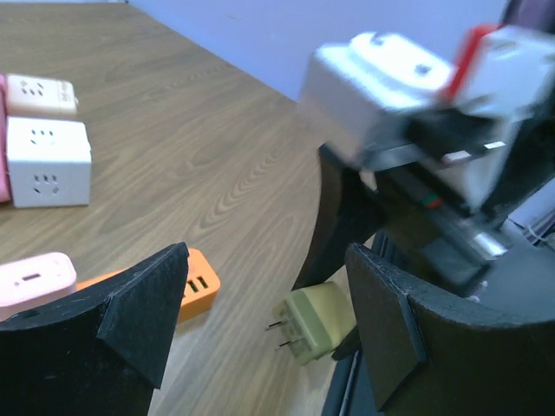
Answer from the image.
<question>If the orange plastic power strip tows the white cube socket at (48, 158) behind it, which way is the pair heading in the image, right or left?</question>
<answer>Right.</answer>
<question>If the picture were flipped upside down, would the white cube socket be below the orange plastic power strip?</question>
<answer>Yes.</answer>
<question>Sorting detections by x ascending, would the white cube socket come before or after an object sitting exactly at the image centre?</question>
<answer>Before.</answer>
